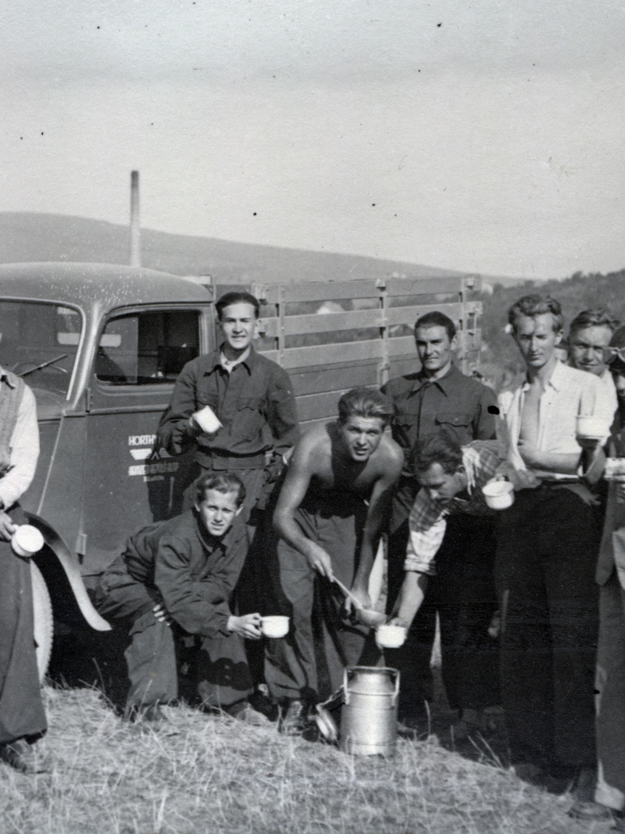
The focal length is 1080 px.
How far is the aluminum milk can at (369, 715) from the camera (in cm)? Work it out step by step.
Opposite edges: (371, 666), (367, 755)
Actual size ≈ 35.3 cm
Size in pixels = √((371 - 367)² + (755 - 666)²) = 89 px
Depth = focal length · actual size / size in pixels = 1080 · 35.3 / 89 = 428.4 cm
